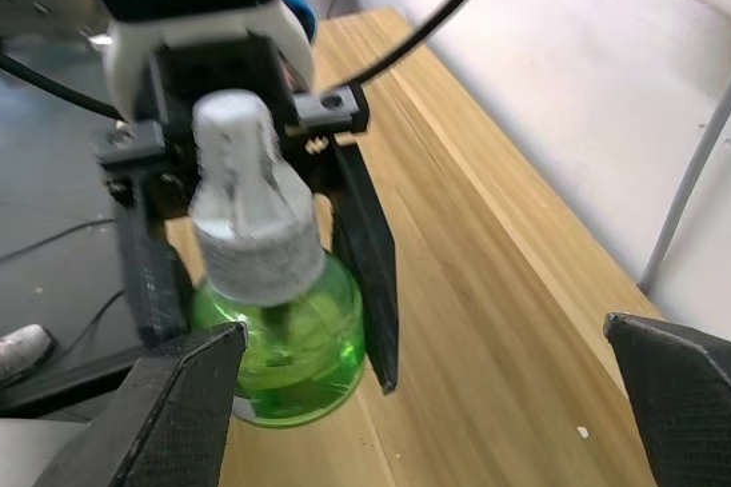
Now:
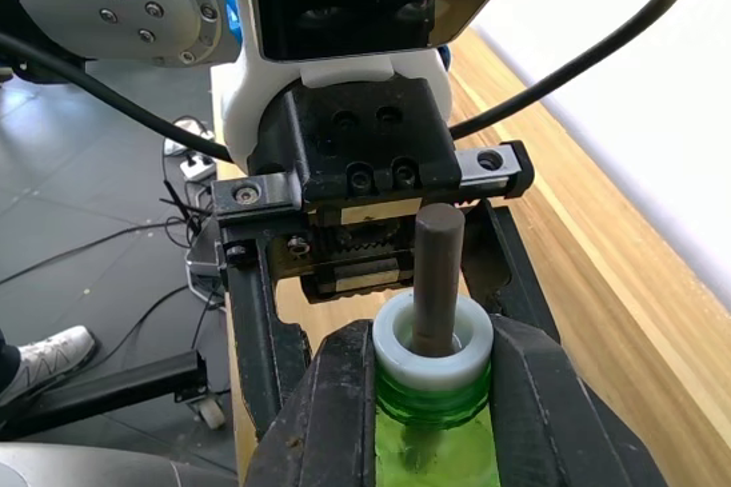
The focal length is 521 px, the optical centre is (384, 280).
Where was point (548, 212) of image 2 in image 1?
[466, 185]
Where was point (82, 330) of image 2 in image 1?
[36, 328]
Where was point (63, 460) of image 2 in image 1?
[25, 432]
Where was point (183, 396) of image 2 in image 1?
hidden
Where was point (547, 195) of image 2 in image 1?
[465, 170]
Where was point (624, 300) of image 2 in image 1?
[529, 259]
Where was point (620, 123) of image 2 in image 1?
[529, 103]
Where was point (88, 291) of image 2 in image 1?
[40, 290]
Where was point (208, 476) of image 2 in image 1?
hidden
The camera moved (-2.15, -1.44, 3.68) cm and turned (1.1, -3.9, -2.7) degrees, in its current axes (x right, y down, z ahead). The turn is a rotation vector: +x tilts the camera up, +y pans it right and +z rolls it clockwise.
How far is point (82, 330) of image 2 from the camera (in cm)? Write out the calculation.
In image 1: (36, 328)
Lens distortion: small
Without the rotation = (36, 328) rotated by (-1.1, 3.9, 2.7) degrees = (83, 321)
Disparity in y = 321 - 330 = -9 px, too small to triangulate
Depth by eye ≈ 105.8 cm
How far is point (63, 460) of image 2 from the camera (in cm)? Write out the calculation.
In image 1: (25, 432)
Lens distortion: small
Without the rotation = (25, 432) rotated by (-1.1, 3.9, 2.7) degrees = (67, 420)
Disparity in y = 420 - 460 = -40 px
Pixels from centre = 420 - 280 = 140 px
Depth = (focal length · move down - pixels from centre · move ahead) / disparity = (521 · (-1.44) - 140 · 3.68) / (-40) = (-750.24 - 515.2) / (-40) = -1265.44 / (-40) = 31.6 cm
